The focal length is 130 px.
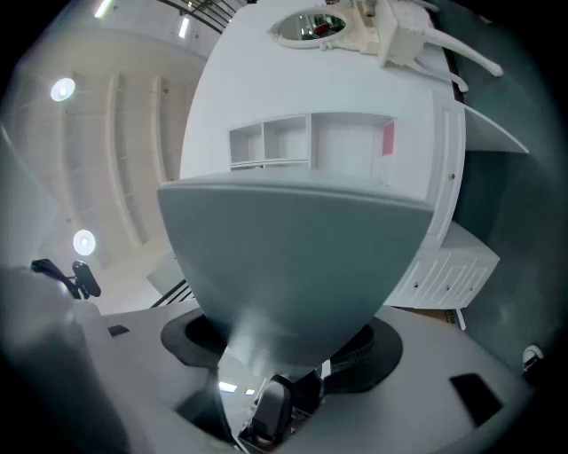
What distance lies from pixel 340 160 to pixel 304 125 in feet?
1.222

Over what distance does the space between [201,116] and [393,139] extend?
1.855 metres

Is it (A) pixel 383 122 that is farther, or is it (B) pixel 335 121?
(B) pixel 335 121

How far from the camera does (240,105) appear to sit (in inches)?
37.78

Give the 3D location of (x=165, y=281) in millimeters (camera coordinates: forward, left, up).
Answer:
(2801, 3189, -1473)

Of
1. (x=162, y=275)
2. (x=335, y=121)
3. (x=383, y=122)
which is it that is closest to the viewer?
(x=383, y=122)

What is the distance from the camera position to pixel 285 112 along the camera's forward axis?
2.833ft

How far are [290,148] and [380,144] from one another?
691mm

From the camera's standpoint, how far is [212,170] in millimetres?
1407

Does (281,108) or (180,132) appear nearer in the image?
(281,108)

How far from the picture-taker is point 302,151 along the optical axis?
3.259 ft

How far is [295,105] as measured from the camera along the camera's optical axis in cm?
81.3

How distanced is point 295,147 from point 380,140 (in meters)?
0.653

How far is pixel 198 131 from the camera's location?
1249mm

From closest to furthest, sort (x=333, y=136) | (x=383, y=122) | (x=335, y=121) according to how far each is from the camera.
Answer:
(x=383, y=122) → (x=335, y=121) → (x=333, y=136)

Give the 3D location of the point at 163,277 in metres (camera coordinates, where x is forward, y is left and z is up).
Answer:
(2.896, 3.350, -1.425)

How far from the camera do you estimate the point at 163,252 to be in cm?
316.5

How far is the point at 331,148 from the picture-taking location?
90.9 centimetres

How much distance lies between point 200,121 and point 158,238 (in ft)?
11.233

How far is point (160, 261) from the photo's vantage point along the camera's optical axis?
3.067m

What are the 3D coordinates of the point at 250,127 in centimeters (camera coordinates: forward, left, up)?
(84.7, 24.1, 74.3)

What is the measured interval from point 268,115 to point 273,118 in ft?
0.929

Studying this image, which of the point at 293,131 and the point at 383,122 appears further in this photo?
the point at 293,131
